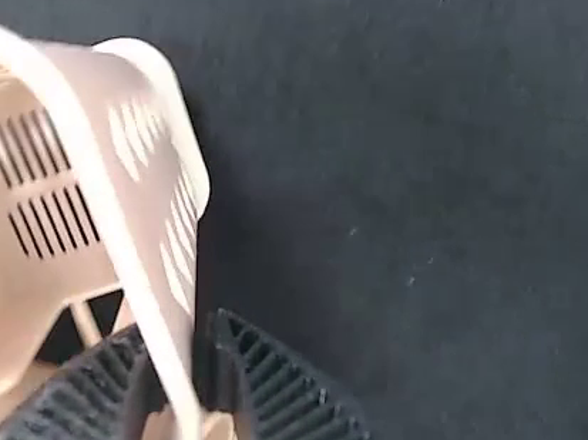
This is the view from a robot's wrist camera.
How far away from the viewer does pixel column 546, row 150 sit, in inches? 9.3 in.
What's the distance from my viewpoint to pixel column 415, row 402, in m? 0.240 m.
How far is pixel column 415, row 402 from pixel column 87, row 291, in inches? 4.9 in.
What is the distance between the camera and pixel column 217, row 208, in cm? 23.4 cm.
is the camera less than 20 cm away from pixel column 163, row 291 Yep.
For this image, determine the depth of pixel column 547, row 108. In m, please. 0.236 m.
